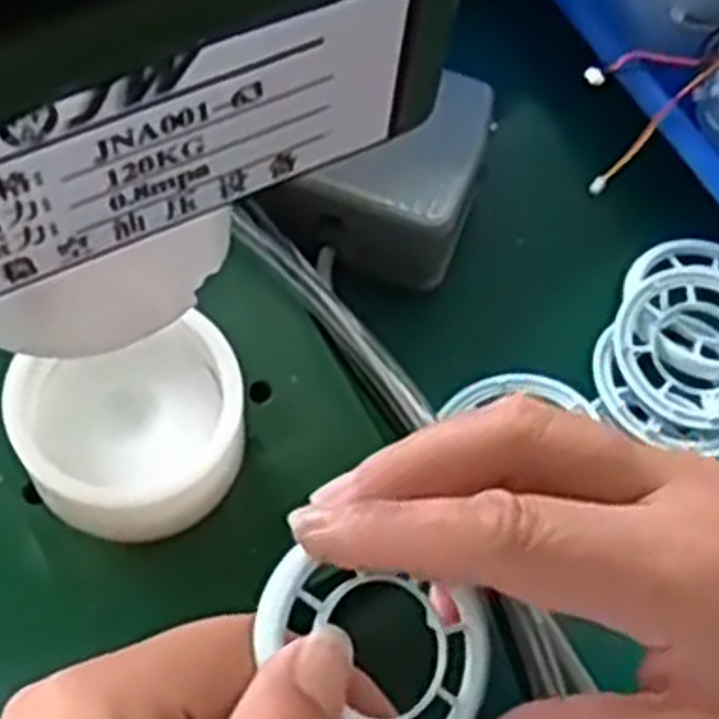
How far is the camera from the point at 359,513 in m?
0.229

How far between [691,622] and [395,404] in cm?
13.1

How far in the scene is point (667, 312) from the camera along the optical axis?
383 millimetres

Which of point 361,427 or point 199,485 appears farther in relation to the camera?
point 361,427

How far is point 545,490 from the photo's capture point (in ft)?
0.746

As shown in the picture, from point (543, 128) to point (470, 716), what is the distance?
27.1 centimetres

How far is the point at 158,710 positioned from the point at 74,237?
0.107 meters

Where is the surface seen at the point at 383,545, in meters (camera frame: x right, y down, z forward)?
(0.005, 0.038, 0.226)

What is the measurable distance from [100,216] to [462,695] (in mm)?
150

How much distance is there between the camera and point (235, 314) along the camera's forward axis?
0.333 m

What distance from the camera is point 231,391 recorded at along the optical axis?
295 mm

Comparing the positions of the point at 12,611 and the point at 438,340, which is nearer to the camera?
the point at 12,611

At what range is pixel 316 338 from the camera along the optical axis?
0.332 meters

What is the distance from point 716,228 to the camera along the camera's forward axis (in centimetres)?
41.0

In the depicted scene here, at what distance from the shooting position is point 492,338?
0.387 metres

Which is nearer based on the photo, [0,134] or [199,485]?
[0,134]

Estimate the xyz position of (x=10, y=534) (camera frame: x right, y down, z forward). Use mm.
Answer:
(-94, 47, 298)

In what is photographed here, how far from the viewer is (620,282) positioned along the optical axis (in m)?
0.398

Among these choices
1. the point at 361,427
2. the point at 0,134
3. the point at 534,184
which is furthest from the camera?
the point at 534,184

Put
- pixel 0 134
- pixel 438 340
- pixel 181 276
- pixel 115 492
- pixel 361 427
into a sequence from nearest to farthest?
pixel 0 134 → pixel 181 276 → pixel 115 492 → pixel 361 427 → pixel 438 340

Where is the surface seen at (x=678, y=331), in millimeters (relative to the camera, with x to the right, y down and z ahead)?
(108, -9, 383)

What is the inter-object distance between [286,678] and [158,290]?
3.13 inches

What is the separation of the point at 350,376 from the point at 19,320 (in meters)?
0.143
